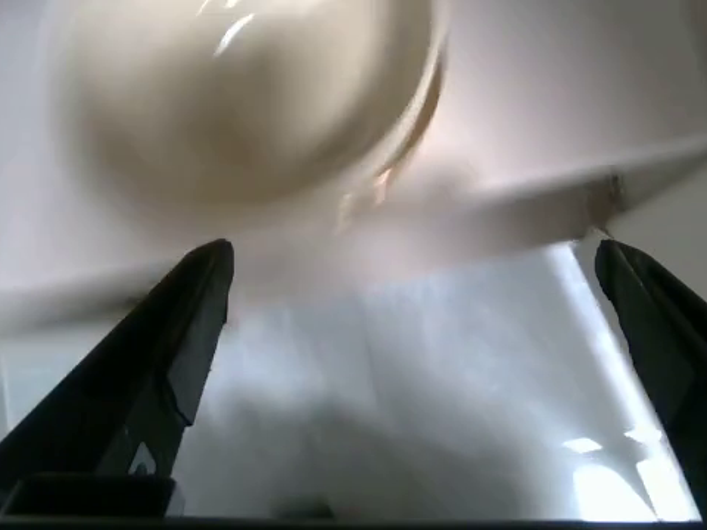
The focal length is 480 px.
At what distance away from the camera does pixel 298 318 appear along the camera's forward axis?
67.9cm

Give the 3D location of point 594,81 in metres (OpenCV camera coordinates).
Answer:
(0.118, -0.090, 0.226)

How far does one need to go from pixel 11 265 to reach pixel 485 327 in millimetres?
499

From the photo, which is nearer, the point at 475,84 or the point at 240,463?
the point at 475,84

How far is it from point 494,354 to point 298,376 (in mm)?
267

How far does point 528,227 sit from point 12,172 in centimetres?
44.8

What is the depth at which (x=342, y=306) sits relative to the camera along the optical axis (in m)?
0.668

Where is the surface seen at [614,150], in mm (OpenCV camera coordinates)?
(126, -55, 223)

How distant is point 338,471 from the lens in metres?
0.642

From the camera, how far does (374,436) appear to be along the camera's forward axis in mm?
635

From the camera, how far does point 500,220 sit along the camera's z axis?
518 mm

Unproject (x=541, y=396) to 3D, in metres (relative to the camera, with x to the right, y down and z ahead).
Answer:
(0.237, 0.166, 0.589)

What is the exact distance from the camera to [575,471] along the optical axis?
56.8 centimetres

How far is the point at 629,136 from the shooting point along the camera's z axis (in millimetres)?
223

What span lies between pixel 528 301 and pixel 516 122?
0.417 metres

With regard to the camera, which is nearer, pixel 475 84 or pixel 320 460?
pixel 475 84

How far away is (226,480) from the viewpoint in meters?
0.679

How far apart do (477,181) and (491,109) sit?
0.123ft

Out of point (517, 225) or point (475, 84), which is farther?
point (517, 225)

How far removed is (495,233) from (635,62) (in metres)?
0.302

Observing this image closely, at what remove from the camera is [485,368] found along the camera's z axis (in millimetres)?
610
